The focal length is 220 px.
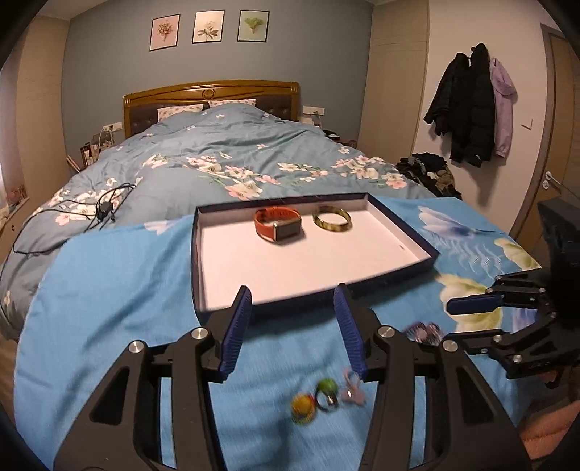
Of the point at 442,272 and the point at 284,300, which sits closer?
the point at 284,300

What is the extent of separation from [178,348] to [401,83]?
2471mm

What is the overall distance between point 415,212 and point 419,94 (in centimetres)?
187.6

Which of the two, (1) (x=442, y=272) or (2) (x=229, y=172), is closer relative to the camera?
(1) (x=442, y=272)

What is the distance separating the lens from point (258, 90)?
1856mm

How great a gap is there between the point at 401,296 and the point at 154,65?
8.312 feet

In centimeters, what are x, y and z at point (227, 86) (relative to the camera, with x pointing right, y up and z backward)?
(-61.7, 141.9, -174.3)

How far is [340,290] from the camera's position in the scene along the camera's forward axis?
0.364ft

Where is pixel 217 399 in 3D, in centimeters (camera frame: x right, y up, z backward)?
(-5.6, -12.5, -12.6)

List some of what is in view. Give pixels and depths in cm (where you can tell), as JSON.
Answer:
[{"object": "bangle", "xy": [332, 218]}, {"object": "shallow box", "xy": [399, 232], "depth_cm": 32.6}, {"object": "blue cloth", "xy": [109, 275], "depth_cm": 20.3}, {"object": "orange watch", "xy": [277, 225], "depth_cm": 28.4}]

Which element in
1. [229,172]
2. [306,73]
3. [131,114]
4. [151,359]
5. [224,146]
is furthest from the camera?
[306,73]

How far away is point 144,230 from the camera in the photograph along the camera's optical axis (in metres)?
0.288

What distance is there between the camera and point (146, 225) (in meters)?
0.298

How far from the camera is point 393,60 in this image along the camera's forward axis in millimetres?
1613

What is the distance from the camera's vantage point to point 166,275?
0.222 metres

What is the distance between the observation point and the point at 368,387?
0.472 feet

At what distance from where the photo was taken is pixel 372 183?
806 millimetres

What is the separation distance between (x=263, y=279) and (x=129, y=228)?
241mm
